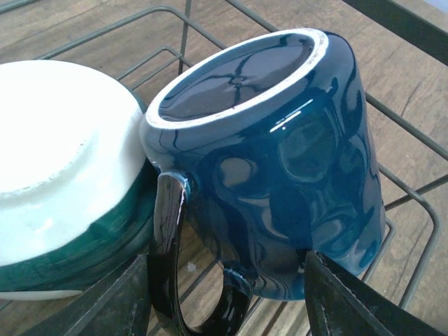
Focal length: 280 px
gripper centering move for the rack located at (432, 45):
Right 24.3 cm, up 7.0 cm
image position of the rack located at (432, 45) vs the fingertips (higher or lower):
Higher
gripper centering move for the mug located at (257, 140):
Right 0.8 cm, up 4.7 cm
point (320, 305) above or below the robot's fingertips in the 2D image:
Below
